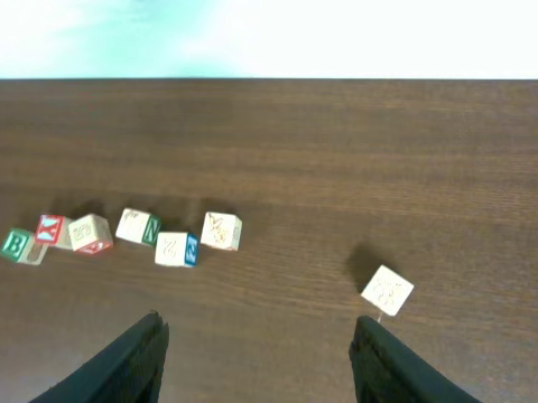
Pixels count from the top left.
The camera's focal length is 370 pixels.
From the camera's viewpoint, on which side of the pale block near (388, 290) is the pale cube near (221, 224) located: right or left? Left.
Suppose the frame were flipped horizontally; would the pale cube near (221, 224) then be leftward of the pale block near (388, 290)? No.
